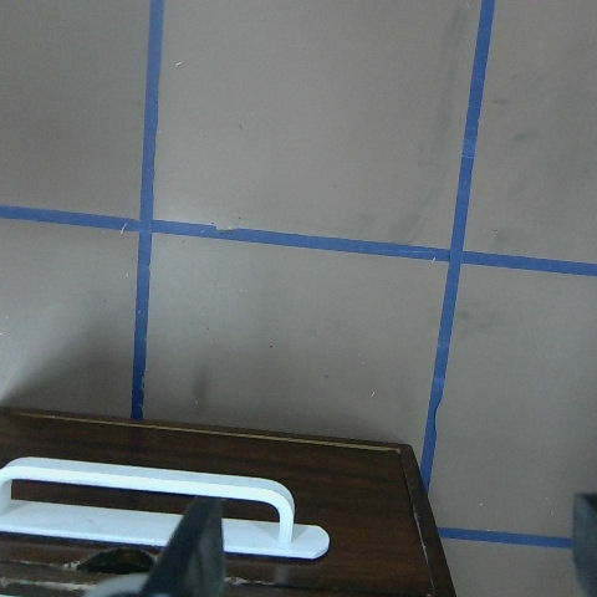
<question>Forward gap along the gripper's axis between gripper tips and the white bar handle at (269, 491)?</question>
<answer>About 0.153 metres.</answer>
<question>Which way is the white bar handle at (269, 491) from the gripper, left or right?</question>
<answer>Left for the white bar handle at (269, 491).</answer>
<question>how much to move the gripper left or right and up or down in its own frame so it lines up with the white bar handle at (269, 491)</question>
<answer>Shift 0.058 metres left and 0.062 metres down.</answer>
